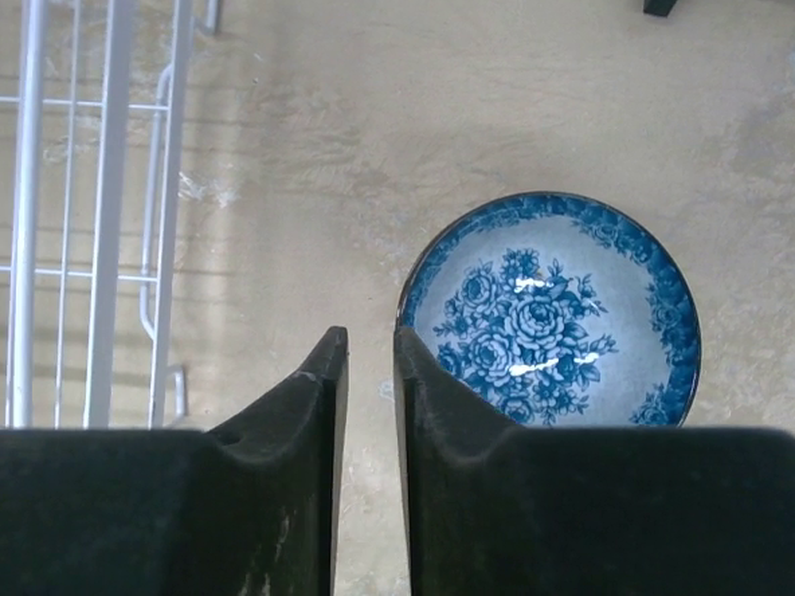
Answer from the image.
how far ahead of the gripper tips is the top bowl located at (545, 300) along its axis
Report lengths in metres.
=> 0.062 m
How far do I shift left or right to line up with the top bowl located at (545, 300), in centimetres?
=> 7.9 cm to the right
